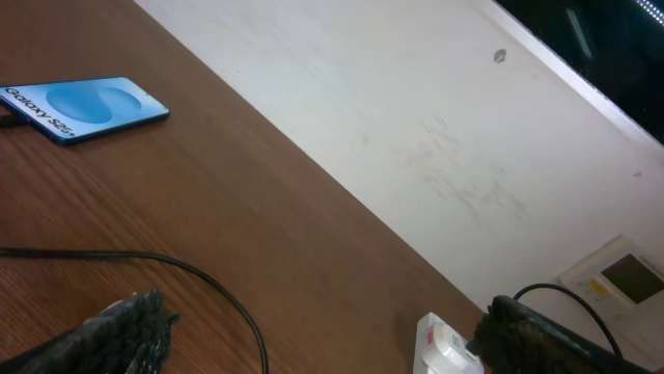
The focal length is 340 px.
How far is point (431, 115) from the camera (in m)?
0.574
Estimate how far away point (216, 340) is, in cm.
26.0
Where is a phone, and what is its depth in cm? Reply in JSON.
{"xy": [77, 110], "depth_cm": 33.2}
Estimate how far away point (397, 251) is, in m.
0.596
